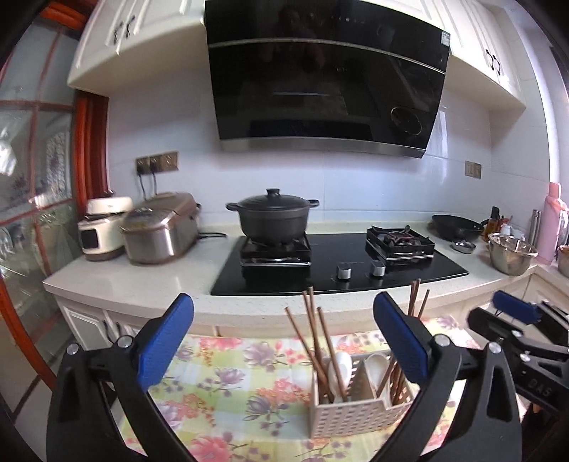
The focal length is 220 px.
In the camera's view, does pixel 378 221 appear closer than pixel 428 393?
No

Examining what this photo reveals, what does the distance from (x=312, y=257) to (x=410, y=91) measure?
0.756m

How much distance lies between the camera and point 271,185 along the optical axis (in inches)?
38.10

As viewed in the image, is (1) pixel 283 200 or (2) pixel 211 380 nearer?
(2) pixel 211 380

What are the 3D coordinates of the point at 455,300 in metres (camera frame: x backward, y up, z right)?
(-0.463, -0.191, 0.492)

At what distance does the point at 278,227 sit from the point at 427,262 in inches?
20.62

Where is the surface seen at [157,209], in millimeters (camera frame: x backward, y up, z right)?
(-653, 83, -428)

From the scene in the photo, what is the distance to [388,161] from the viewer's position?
93.4 centimetres

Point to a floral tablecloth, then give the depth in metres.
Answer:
(228, 391), 0.341 metres

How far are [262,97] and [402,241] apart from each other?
0.718 meters

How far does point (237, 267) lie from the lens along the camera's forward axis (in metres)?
0.658

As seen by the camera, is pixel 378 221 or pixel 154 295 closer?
pixel 154 295

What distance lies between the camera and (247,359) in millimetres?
430

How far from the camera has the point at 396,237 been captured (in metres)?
0.726

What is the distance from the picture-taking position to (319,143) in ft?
2.688

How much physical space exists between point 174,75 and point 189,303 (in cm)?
117.1

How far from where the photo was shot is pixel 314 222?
1021 mm

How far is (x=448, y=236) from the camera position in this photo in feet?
2.696

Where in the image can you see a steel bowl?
(512, 254)

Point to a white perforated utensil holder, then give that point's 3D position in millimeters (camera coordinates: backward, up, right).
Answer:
(356, 414), at (-202, -236, 95)

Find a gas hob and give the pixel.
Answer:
(338,263)

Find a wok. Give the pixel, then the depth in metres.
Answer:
[455, 226], 0.809 metres

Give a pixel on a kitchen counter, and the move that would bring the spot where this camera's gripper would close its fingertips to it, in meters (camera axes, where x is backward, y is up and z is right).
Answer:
(142, 281), offset (-0.435, -0.111, -0.433)
